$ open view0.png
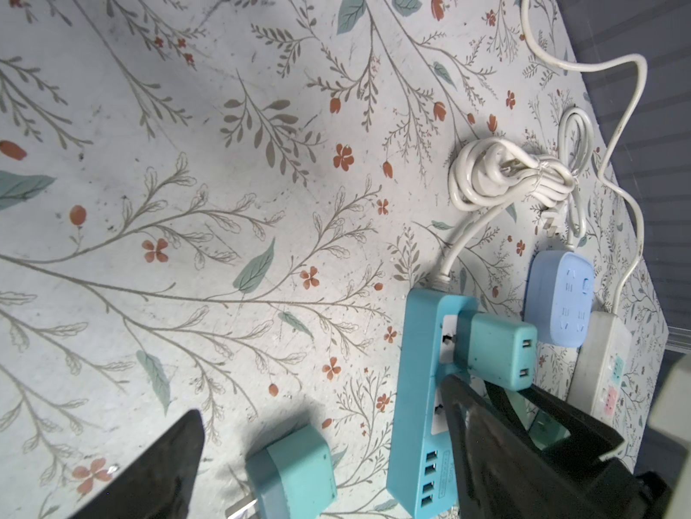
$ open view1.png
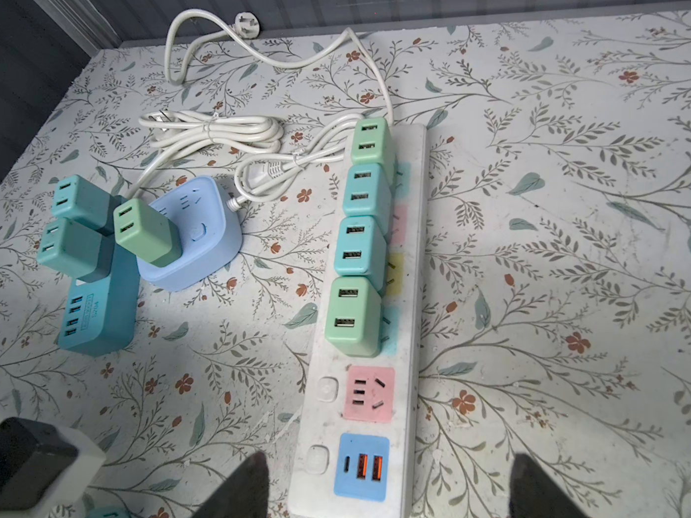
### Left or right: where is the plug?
Left

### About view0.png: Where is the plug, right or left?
Right

